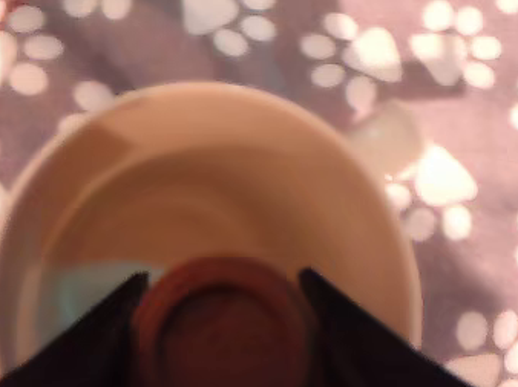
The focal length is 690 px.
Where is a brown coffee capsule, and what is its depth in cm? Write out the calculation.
Position in the image: (226, 357)
Opposite edges: (135, 361), (313, 361)
Span in pixels = 313 − 135 = 178 px
Physical span ≈ 2.6 cm
Distance from the camera = focal length × physical span / span in pixels = 690 × 2.6 / 178 = 10.1 cm
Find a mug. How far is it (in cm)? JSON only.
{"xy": [42, 227], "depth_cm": 15.4}
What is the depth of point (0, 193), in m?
0.203
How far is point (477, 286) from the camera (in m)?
0.214
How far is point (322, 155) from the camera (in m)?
0.144
